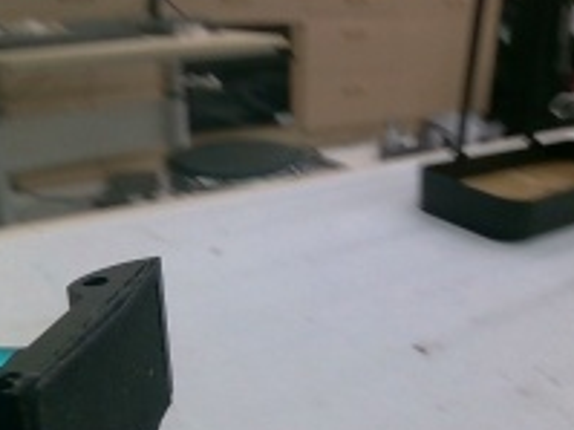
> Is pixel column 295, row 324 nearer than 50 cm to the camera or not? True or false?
true
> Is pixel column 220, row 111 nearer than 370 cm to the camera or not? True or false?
true
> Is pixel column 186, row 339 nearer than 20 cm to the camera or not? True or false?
false
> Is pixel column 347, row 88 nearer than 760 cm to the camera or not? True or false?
true
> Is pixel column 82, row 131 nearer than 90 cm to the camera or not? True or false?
false
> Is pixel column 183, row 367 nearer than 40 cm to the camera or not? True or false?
true
